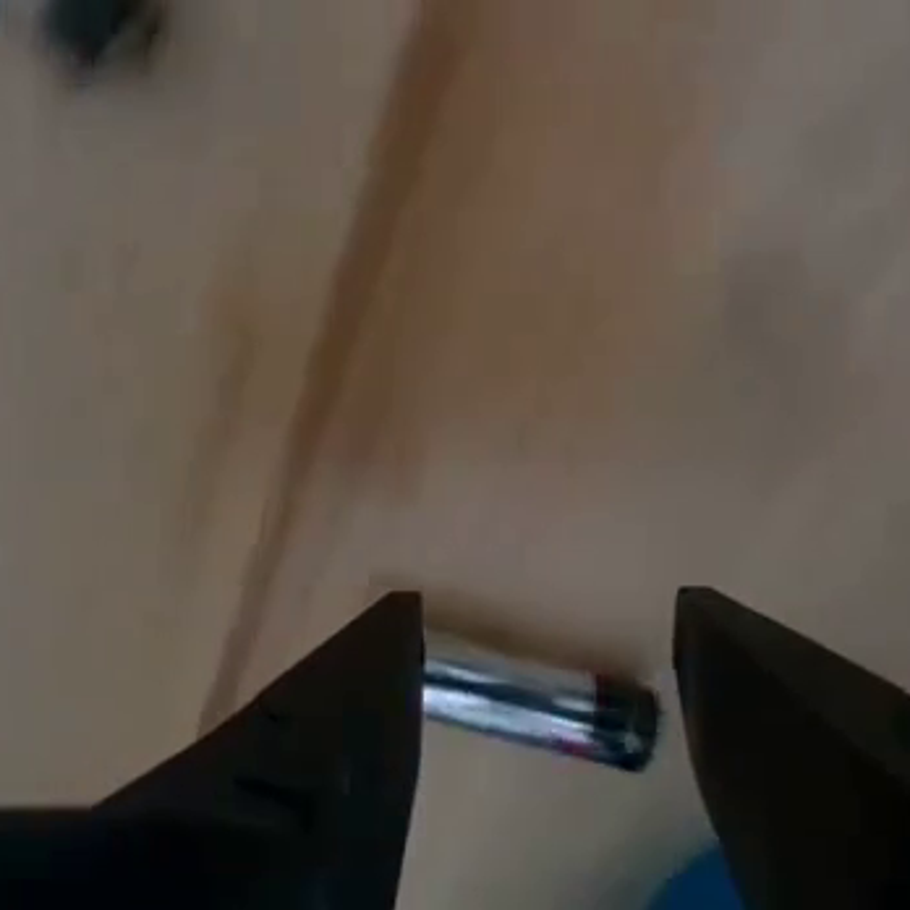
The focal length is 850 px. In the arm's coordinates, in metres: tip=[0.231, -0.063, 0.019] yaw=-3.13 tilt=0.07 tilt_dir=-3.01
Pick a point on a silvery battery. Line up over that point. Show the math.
Silvery battery: pixel (537, 712)
Where the gripper would land: (527, 546)
Error right in the image ≈ 0.002 m
Error up in the image ≈ -0.028 m
Image right, in the arm's axes = (cos(yaw), sin(yaw)) = (cos(-3.13), sin(-3.13)) = (-1.000, -0.012)
Image up, in the arm's axes = (-sin(yaw), cos(yaw)) = (0.012, -1.000)
Move = error right × image right + error up × image up = 0.002 × (-1.000, -0.012) + (-0.028) × (0.012, -1.000) = (-0.002, 0.028) m
Goal = tip + move = (0.231, -0.063) + (-0.002, 0.028) = (0.229, -0.035) m
Distance to move = √((-0.002)² + 0.028²) = 0.028 m
Lined up before the move (within 0.02 m)? 0.028 ≥ 0.02, so no
